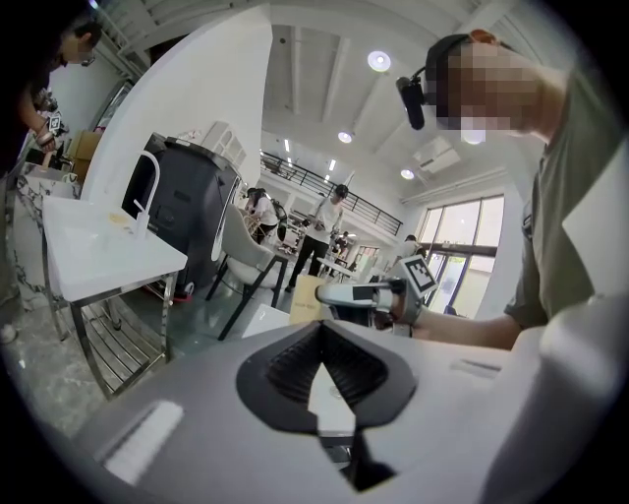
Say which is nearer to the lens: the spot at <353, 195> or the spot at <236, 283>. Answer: The spot at <236, 283>.
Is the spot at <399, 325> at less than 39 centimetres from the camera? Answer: Yes.
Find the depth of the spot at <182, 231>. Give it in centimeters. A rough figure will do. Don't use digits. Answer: Seventy-two centimetres.
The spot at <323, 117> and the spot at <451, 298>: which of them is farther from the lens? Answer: The spot at <323, 117>.
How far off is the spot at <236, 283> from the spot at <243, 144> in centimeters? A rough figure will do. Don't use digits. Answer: Two hundred eighty-one centimetres.
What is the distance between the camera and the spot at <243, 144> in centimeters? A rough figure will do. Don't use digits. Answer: Two hundred forty-eight centimetres.
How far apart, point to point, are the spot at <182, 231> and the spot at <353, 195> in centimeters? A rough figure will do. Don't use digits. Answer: Six hundred twenty-six centimetres.
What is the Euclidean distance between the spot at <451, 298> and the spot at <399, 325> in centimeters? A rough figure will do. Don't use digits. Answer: Five hundred four centimetres.
